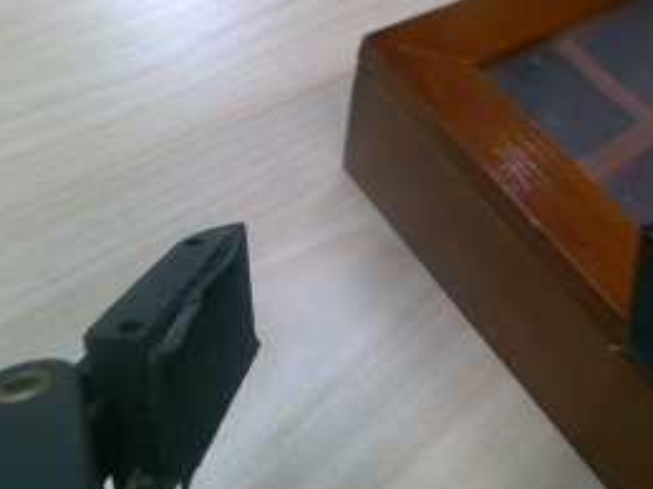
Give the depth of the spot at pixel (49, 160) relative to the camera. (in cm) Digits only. 20.0
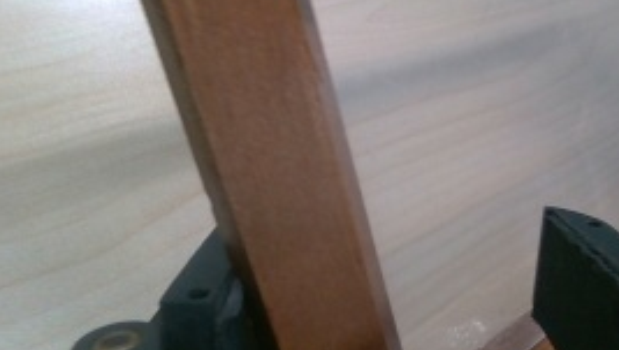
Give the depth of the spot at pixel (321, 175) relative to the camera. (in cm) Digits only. 7.3
